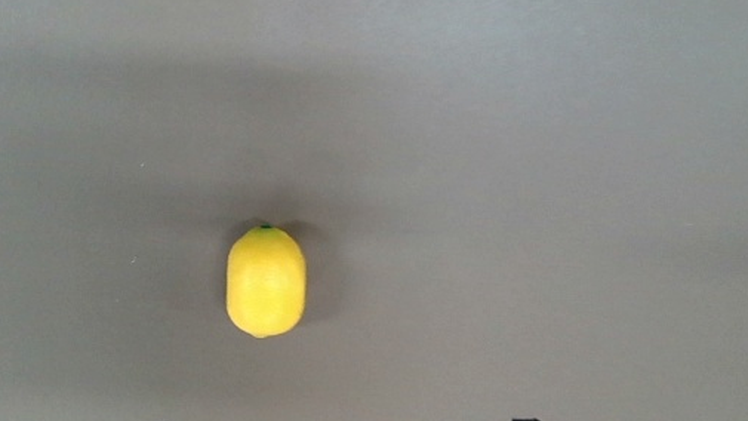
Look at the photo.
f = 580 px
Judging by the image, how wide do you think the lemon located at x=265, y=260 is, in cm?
~5.7 cm.
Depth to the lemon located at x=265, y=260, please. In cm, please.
~41.1 cm.
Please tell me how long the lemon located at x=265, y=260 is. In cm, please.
~8.2 cm.
